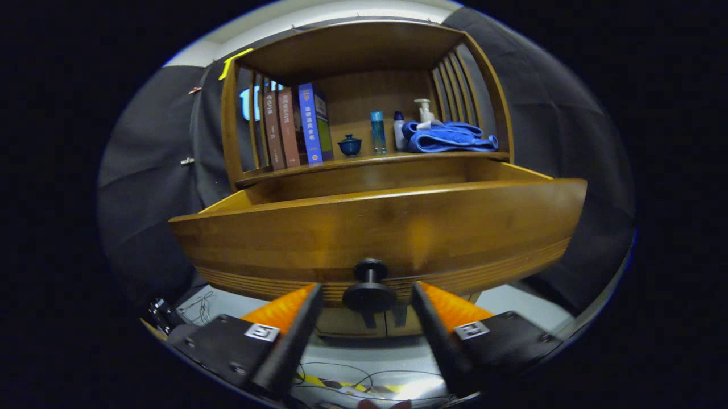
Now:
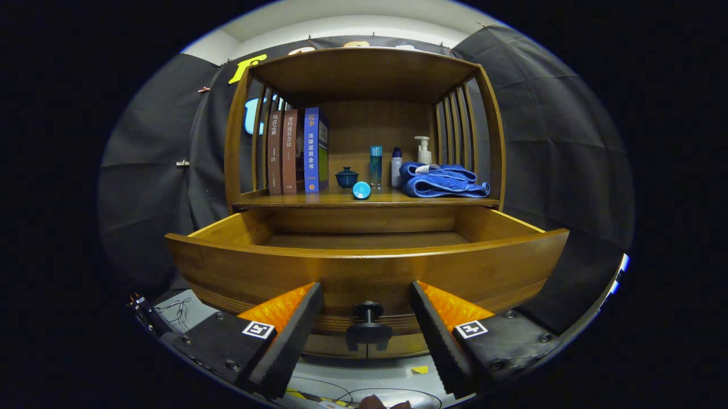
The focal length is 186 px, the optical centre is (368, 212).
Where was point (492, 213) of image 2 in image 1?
[503, 166]
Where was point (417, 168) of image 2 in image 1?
[418, 125]
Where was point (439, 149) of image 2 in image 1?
[442, 112]
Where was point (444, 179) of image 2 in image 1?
[448, 134]
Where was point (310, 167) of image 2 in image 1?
[311, 138]
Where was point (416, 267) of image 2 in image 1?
[418, 210]
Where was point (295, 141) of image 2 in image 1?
[293, 117]
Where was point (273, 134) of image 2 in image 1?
[270, 113]
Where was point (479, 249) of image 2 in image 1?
[491, 187]
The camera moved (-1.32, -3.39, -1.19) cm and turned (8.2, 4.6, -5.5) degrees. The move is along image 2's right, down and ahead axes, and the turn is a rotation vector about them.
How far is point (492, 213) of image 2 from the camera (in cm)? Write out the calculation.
Match in image 1: (503, 166)
Lens distortion: too large to triangulate
Depth ≈ 30.3 cm
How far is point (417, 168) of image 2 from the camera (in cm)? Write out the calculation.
Match in image 1: (418, 125)
Lens distortion: too large to triangulate
Depth ≈ 36.5 cm
